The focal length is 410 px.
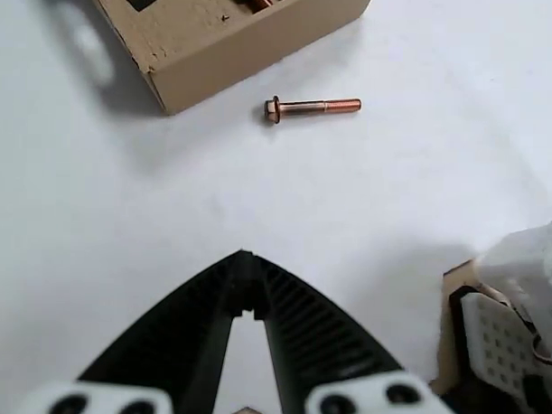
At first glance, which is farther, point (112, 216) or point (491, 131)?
point (491, 131)

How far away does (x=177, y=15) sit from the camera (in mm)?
330

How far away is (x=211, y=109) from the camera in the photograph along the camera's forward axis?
0.315 m

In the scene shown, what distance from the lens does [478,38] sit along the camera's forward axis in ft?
1.118

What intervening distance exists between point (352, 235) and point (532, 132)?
16.8 cm

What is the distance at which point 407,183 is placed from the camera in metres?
0.310

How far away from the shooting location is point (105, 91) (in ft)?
1.030

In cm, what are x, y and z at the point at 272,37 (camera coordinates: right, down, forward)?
(-0.3, -12.0, 29.0)

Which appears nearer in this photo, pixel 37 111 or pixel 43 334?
pixel 43 334

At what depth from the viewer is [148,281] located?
0.285m

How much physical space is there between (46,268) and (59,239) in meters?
0.021

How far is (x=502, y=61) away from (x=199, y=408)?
361mm

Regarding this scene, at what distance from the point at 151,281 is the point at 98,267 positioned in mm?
39

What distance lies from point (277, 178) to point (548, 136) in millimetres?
217

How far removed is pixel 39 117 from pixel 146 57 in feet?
0.303

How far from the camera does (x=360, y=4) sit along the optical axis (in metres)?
0.319

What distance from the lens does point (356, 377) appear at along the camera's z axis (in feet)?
0.271

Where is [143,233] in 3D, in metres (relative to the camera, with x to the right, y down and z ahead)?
(-0.095, 0.019, 0.292)

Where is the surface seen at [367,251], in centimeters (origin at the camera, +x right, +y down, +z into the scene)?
(6.6, 3.3, 29.8)

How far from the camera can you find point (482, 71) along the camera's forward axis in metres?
0.334

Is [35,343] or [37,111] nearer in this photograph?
[35,343]
